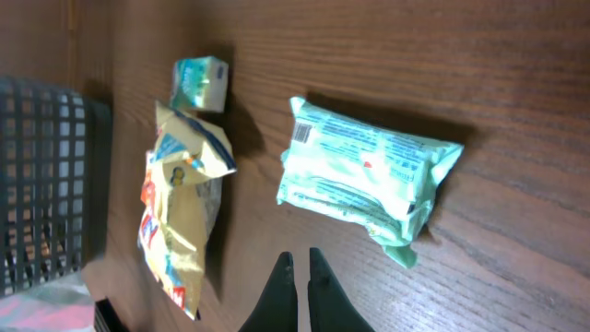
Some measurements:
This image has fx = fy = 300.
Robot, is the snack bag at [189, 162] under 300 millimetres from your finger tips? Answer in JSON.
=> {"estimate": true}
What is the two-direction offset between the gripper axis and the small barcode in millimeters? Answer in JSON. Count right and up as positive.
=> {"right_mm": 6, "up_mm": 7}
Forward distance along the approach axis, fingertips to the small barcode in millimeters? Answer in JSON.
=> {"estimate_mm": 124}
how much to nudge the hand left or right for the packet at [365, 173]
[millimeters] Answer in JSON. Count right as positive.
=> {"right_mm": 42}
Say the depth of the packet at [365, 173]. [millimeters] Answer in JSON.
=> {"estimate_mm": 174}
